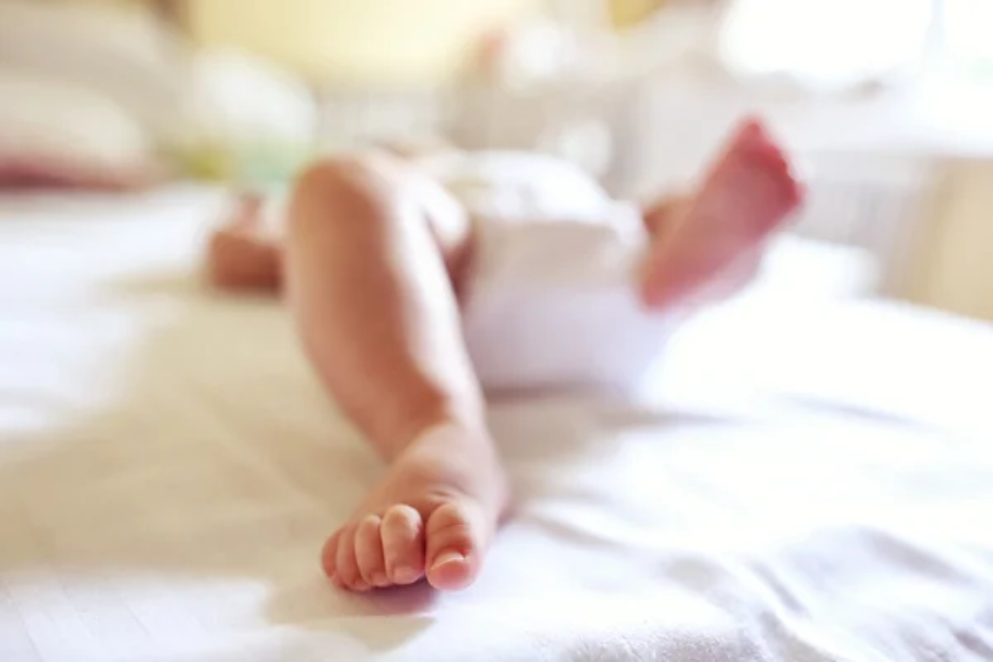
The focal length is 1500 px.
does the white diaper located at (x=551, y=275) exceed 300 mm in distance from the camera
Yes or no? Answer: yes
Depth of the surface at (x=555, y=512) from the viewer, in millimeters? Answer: approximately 609 mm
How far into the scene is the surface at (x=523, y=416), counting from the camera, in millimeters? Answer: approximately 706 mm
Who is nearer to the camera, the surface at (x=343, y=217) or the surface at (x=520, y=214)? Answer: the surface at (x=343, y=217)
